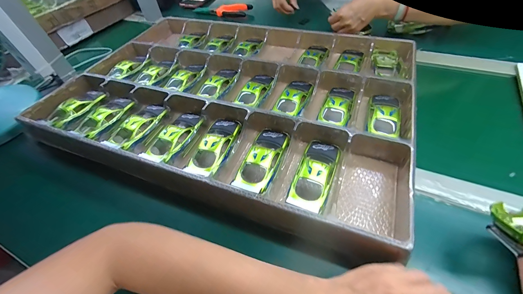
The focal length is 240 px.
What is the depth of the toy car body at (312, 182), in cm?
34.1
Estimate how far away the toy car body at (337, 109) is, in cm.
42.5
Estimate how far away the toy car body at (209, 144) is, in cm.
38.0
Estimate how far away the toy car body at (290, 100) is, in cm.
45.0
